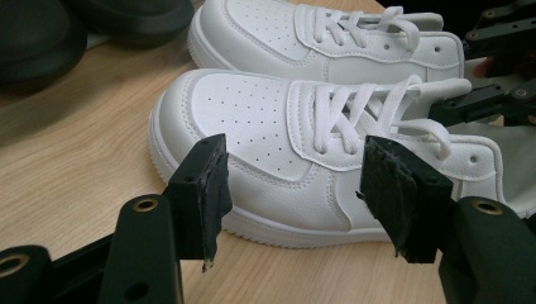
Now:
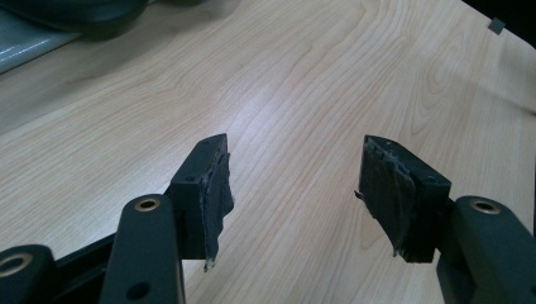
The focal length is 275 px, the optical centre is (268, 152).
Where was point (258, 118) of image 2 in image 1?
hidden
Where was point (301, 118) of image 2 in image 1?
hidden
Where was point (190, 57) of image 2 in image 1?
[135, 115]
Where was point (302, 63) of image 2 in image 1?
hidden
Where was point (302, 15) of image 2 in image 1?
hidden
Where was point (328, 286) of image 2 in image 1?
out of view
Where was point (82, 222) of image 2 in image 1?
out of view
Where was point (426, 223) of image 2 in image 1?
on the gripper
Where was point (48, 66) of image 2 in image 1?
out of view
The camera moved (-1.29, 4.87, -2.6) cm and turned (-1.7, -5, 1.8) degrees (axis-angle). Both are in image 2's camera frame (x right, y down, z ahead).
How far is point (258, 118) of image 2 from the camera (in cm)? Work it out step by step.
Match in image 1: hidden, so can't triangulate
Estimated depth ≈ 21.3 cm
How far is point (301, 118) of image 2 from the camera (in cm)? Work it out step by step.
Match in image 1: hidden, so can't triangulate
Estimated depth ≈ 22.5 cm
